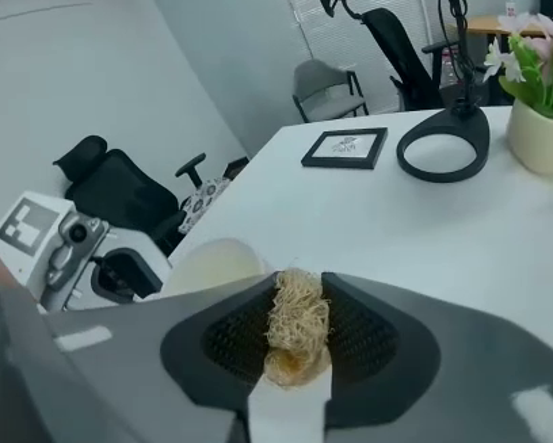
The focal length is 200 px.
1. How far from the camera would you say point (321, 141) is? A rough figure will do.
Along the camera's viewing axis, point (321, 141) is 41 centimetres out.
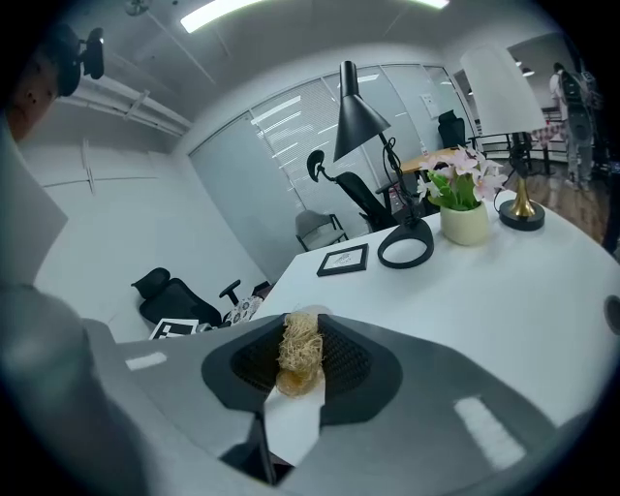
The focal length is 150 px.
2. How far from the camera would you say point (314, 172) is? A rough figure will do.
Along the camera's viewing axis, point (314, 172) is 92 centimetres out.
